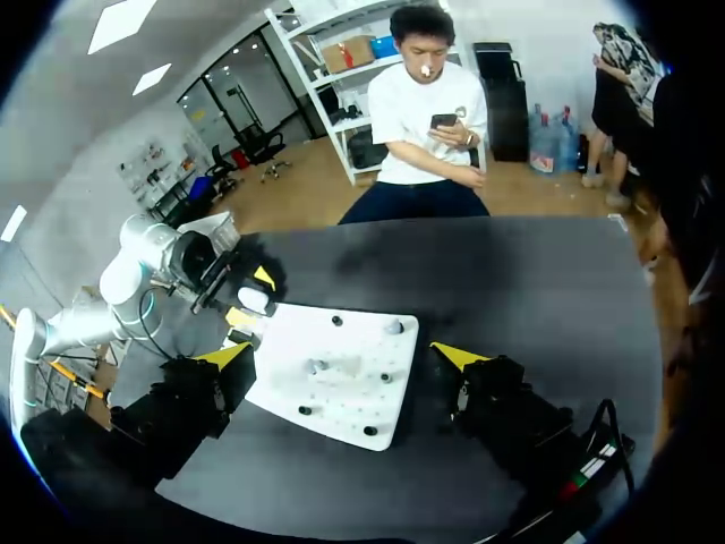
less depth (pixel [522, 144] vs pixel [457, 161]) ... pixel [457, 161]
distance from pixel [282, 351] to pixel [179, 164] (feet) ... 16
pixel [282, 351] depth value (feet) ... 1
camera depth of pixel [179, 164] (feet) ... 11
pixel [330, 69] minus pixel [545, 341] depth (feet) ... 3
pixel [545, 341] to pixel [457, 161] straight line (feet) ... 3
